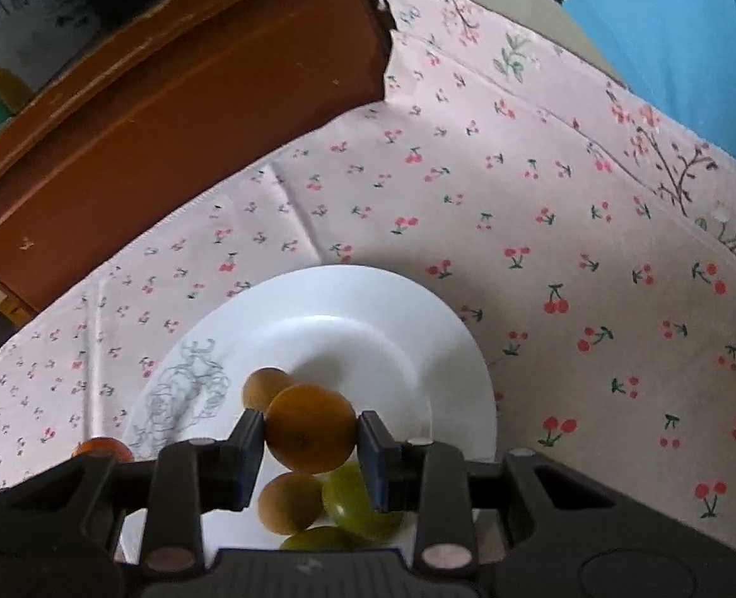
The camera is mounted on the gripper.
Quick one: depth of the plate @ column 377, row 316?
23.4 centimetres
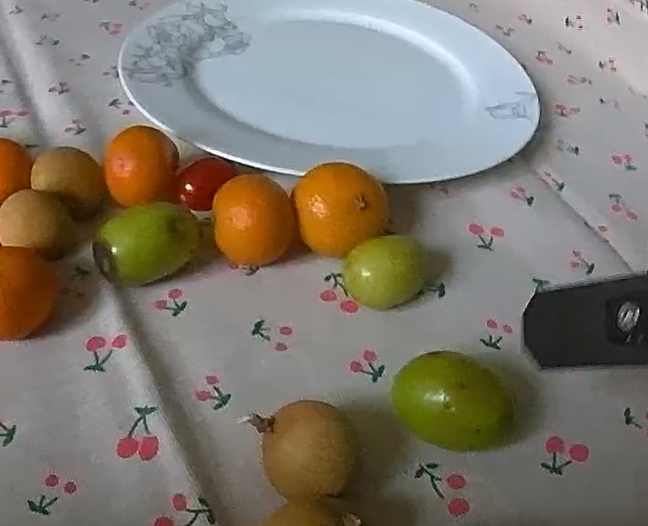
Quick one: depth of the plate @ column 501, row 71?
33.8 centimetres
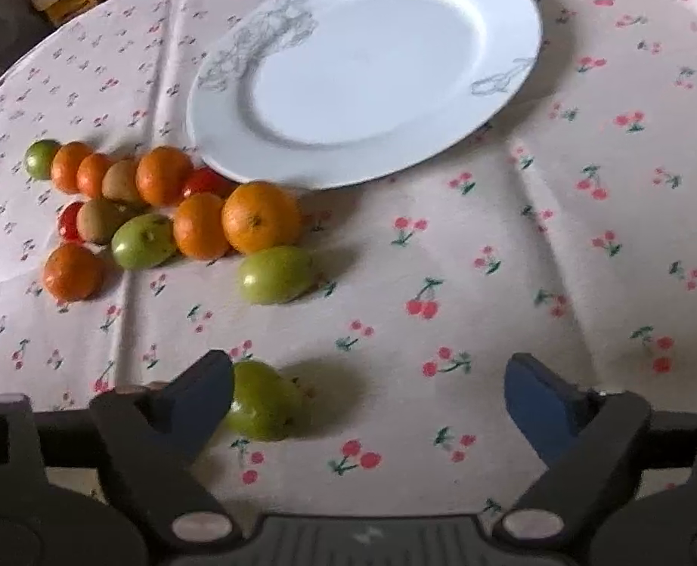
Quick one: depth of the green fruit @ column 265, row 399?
18.9 centimetres
